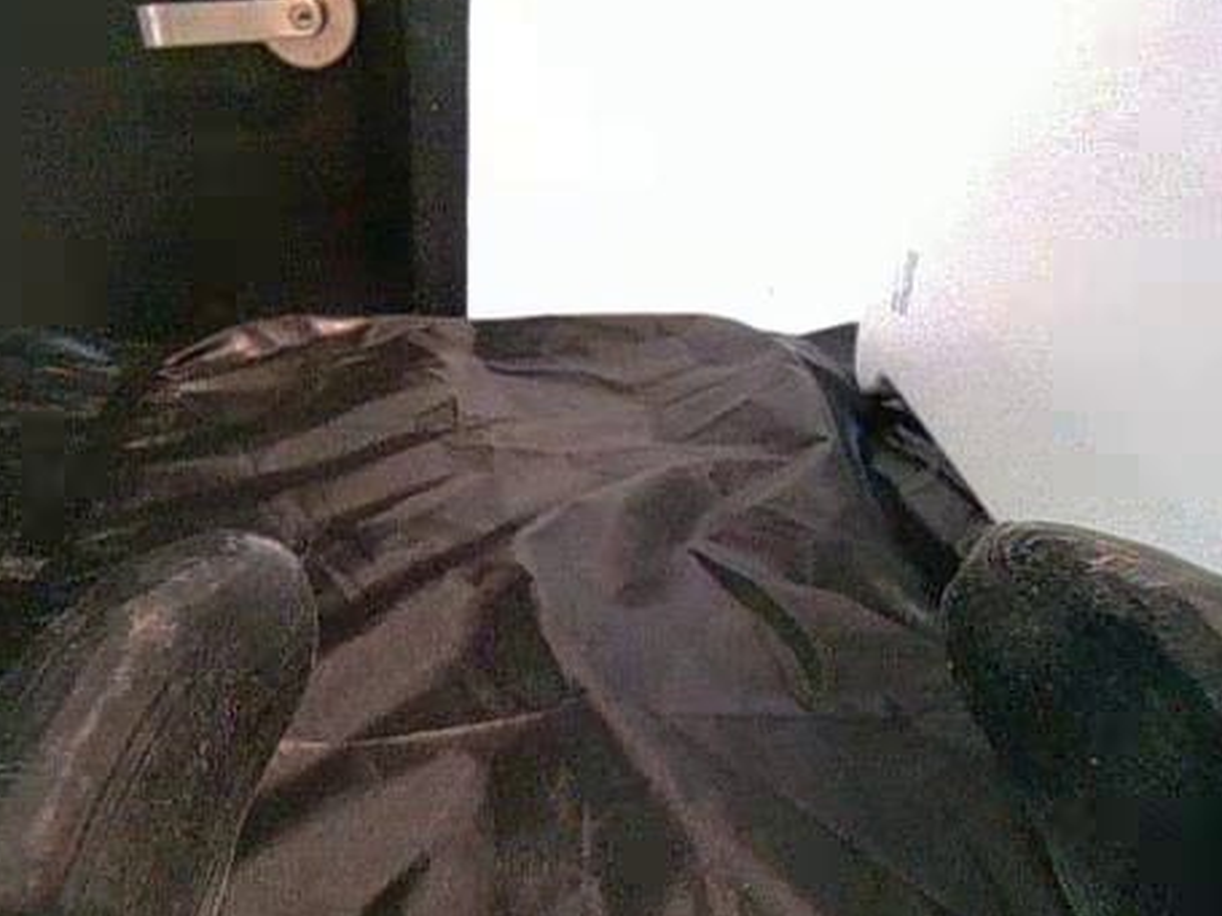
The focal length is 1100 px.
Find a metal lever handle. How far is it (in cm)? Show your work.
Location: (248, 14)
Opposite edges: (135, 12), (355, 12)
Apparent span = 355 - 135 = 220 px
Actual span ≈ 13.3 cm
Distance = focal length × actual span / apparent span = 1100 × 13.3 / 220 = 66.5 cm
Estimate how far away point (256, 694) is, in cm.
8.6
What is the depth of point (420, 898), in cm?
21.6
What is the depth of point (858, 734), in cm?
27.1
